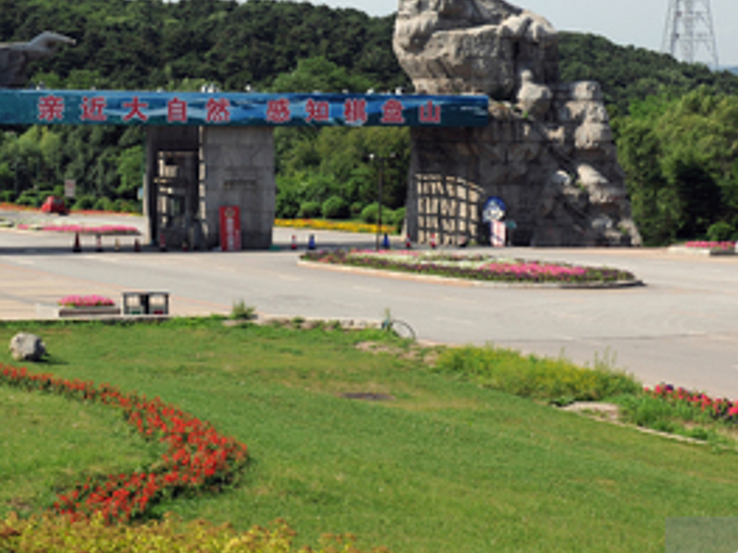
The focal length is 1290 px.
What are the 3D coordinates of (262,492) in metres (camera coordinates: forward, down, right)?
(10.78, 1.78, -0.89)

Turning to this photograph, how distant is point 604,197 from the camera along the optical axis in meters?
50.0

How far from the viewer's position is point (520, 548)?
30.7 ft

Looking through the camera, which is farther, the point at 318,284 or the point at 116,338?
the point at 318,284

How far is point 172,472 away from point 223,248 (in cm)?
3674

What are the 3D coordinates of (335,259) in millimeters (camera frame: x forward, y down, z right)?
(41427, -551, -1117)

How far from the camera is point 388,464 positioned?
1225 centimetres

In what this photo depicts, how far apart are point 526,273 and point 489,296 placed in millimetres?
3109

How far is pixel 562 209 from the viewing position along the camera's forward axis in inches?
1981

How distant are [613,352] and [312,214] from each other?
177ft

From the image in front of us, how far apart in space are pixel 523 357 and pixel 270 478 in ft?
28.7

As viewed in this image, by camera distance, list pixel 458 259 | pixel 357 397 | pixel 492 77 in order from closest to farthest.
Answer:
pixel 357 397, pixel 458 259, pixel 492 77

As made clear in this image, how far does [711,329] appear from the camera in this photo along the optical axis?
84.2 ft

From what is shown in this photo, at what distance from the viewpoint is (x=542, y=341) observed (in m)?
23.6

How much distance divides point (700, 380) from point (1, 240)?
40.6 m

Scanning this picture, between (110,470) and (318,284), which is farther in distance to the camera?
(318,284)

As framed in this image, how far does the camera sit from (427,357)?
20881 mm

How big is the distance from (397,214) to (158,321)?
42.6 m

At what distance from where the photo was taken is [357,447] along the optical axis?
13.1 m

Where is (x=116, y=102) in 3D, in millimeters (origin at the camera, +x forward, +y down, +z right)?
(42567, -5835, -8487)

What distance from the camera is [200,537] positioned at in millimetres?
7700

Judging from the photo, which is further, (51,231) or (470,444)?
(51,231)

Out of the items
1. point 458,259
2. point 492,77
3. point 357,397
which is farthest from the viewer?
point 492,77
